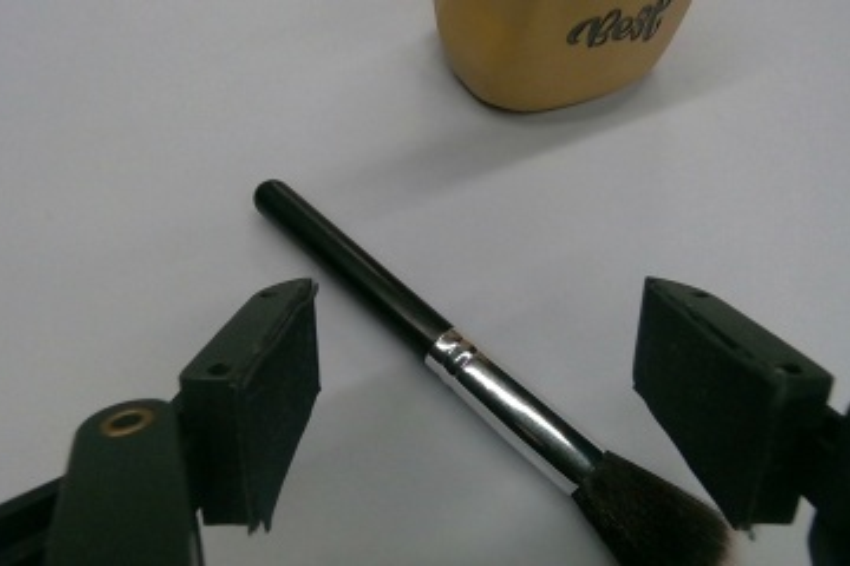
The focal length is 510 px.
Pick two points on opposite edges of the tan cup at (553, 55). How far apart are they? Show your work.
Real span ≈ 7.1 cm
Edge pixels: (447, 55), (659, 55)
Apparent span = 659 - 447 = 212 px
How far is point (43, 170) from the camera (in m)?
0.172
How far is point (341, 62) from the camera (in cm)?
19.5
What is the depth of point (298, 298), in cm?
8.9
